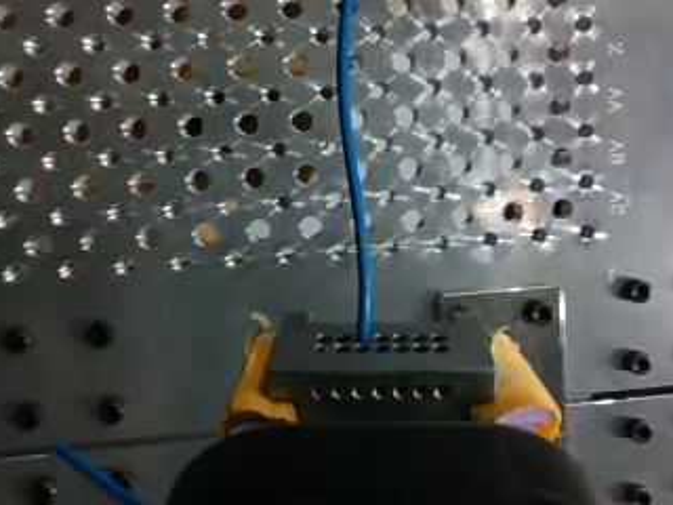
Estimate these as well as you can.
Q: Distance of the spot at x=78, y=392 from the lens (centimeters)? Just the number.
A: 24.7
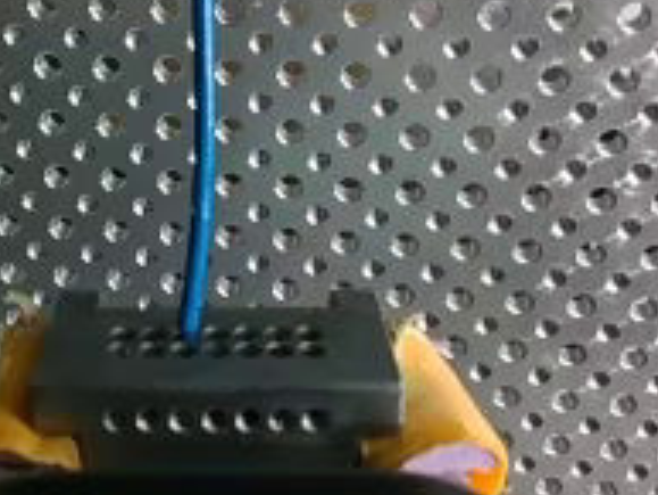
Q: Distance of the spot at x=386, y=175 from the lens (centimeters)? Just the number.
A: 34.3
